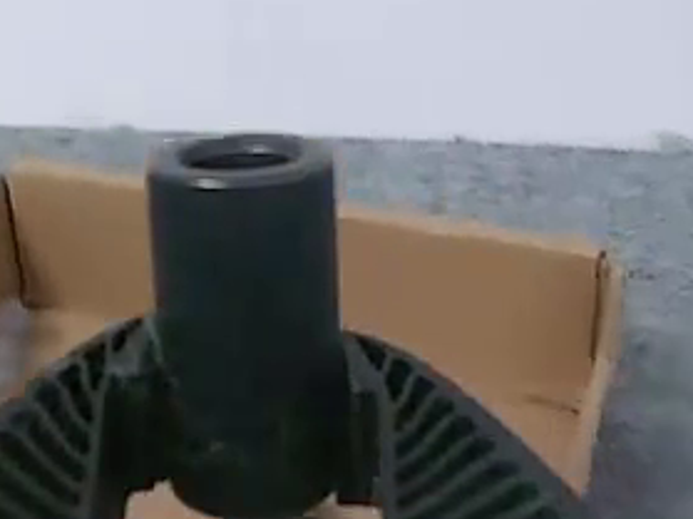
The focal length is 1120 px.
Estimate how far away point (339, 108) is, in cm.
38.7
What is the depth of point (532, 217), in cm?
33.2
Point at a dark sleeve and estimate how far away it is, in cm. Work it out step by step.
Location: (242, 264)
Opposite edges: (153, 333), (341, 320)
Apparent size = √((341 − 153)² + (333 − 320)²) = 188 px
Actual size ≈ 1.9 cm
Depth = focal length × actual size / apparent size = 1120 × 1.9 / 188 = 11.3 cm
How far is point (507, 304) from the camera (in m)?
0.253
